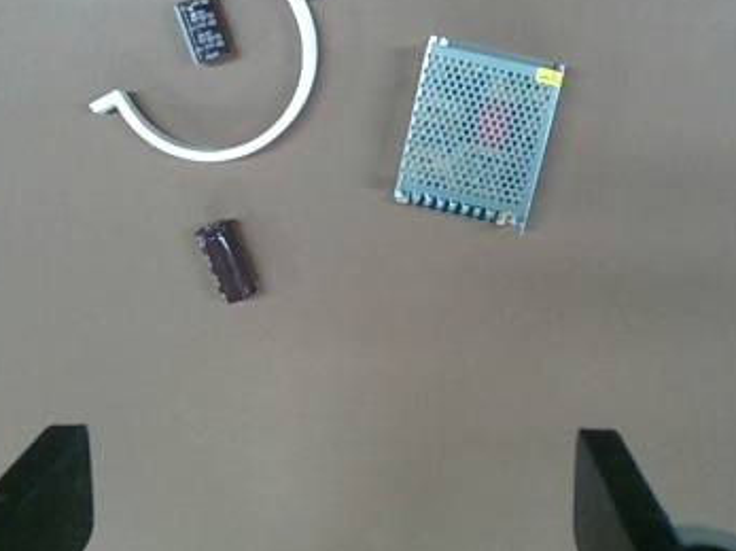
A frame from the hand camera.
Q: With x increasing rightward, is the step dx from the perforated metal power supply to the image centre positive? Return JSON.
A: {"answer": "no"}
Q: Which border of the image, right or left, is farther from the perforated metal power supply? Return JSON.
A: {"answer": "left"}
